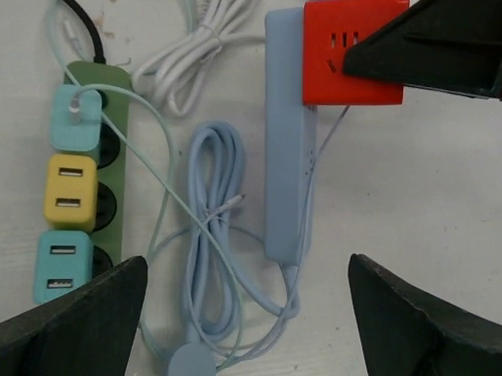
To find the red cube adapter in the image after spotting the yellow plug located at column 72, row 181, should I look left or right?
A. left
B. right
B.
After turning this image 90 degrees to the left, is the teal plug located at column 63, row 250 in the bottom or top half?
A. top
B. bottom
B.
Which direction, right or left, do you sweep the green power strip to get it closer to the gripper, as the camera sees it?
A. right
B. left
A.
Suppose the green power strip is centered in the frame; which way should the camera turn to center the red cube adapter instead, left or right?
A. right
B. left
A.
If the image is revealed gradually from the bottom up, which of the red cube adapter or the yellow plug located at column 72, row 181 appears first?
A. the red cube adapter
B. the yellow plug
B.
